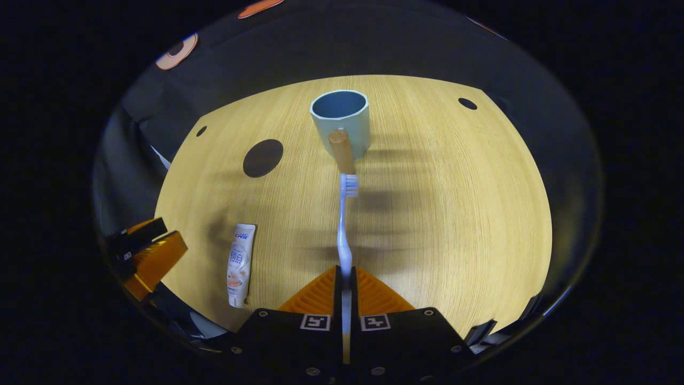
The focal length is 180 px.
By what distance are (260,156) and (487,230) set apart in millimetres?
415

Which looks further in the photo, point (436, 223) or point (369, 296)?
point (436, 223)

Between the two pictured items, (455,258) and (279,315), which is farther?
(455,258)

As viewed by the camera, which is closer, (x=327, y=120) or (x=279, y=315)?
(x=279, y=315)

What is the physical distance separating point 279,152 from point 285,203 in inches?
4.47

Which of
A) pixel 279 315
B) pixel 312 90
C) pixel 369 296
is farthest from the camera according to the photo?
pixel 312 90

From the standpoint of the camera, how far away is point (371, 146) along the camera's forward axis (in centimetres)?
26.5

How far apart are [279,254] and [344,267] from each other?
13.0 centimetres

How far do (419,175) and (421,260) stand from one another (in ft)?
0.444

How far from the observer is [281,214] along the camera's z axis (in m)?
0.242

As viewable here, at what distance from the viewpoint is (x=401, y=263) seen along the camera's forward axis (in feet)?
0.632

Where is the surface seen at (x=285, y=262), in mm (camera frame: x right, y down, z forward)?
(-81, 104, 214)

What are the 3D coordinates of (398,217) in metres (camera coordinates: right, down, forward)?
(0.072, 0.031, 0.216)

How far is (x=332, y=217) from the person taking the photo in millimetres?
229

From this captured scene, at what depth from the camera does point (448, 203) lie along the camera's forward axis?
211mm

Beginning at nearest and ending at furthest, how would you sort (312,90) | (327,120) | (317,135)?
(327,120), (317,135), (312,90)

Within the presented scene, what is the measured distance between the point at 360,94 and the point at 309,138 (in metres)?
0.133

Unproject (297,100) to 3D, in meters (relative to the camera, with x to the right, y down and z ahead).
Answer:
(-0.114, -0.271, 0.350)

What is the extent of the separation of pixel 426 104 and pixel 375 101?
113 mm

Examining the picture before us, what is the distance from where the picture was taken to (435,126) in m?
0.265

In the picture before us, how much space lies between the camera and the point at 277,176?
269 millimetres

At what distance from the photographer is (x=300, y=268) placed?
0.208m

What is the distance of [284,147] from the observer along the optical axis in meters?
0.291
